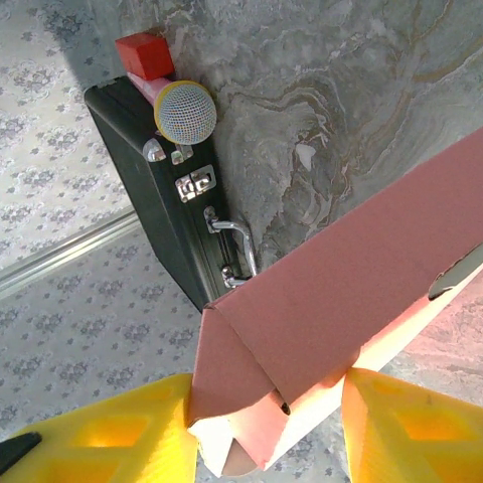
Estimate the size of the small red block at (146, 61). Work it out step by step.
Physical span ≈ 4.9 cm
Opposite edges: (138, 33), (152, 81)
Span in pixels = √((152 - 138)² + (81 - 33)²) = 50 px
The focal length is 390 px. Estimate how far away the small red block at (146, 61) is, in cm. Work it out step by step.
Depth = focal length × physical span / span in pixels = 390 × 4.9 / 50 = 38.2 cm
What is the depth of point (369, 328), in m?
0.089
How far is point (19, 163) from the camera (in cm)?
63.5
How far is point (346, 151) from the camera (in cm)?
22.8
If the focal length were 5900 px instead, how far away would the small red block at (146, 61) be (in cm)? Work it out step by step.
Depth = focal length × physical span / span in pixels = 5900 × 4.9 / 50 = 578.2 cm
